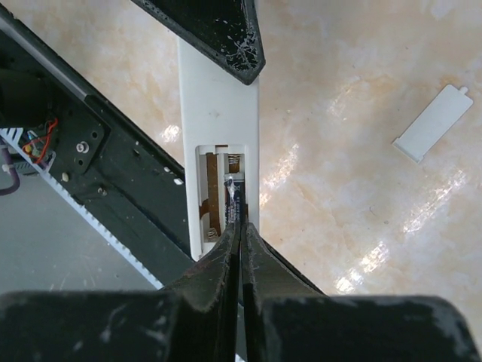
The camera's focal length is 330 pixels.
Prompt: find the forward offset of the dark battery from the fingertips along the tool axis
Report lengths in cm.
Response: 2.3

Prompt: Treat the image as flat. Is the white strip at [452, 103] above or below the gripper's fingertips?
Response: above

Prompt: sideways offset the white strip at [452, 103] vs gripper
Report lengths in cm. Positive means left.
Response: -16.4

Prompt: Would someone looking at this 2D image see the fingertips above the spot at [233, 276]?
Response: yes

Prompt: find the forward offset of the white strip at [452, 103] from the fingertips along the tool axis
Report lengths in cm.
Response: 13.1

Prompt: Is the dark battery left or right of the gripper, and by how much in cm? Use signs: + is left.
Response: 0.3

